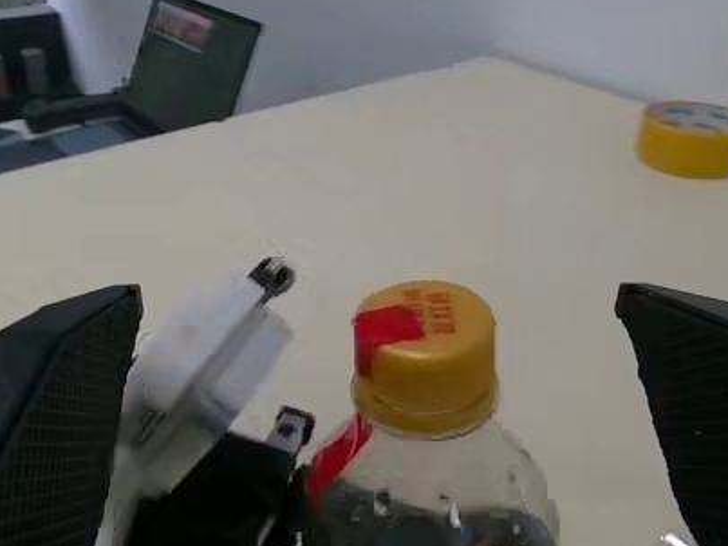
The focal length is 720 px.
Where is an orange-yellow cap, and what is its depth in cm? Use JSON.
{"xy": [427, 346], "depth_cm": 13.7}
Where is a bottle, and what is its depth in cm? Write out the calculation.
Pixel: (430, 532)
Endpoints: (308, 477), (542, 477)
Span in pixels = 542 - 308 = 234 px
Real span ≈ 5.3 cm
Distance = focal length × real span / span in pixels = 720 × 5.3 / 234 = 16.3 cm
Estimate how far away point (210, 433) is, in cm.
17.3
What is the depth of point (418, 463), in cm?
14.9
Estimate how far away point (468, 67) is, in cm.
81.9
